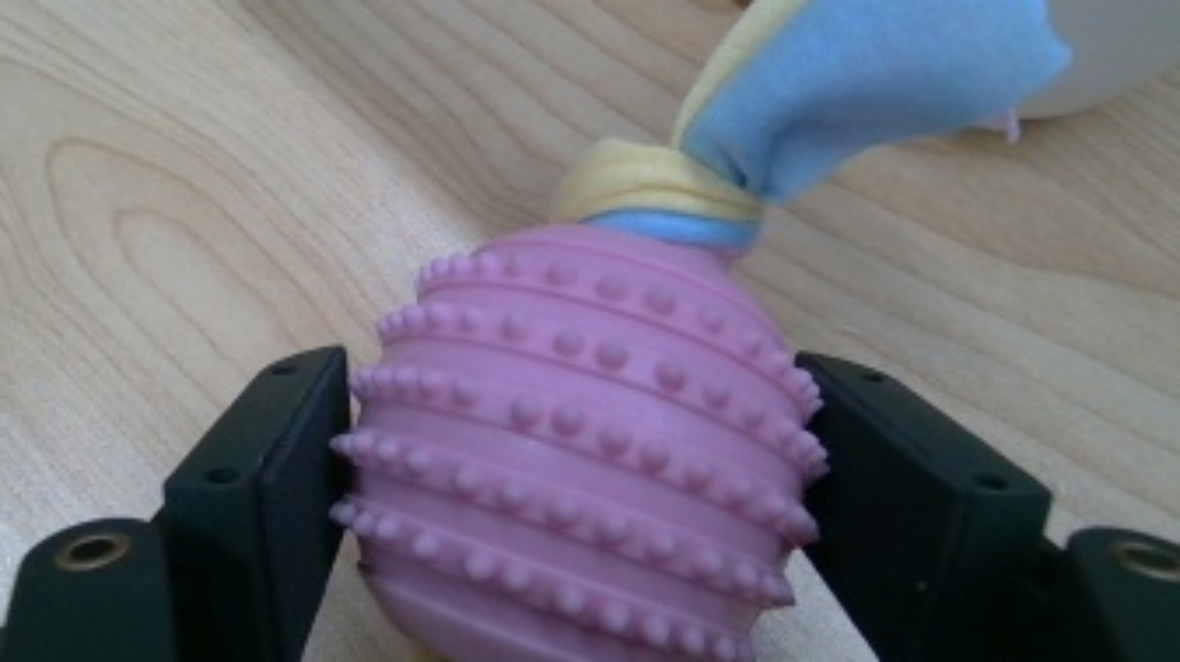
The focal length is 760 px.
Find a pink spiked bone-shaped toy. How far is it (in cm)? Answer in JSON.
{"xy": [582, 450], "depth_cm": 6.5}
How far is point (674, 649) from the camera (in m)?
0.067
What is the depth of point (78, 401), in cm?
12.6
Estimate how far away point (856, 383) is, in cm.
8.7
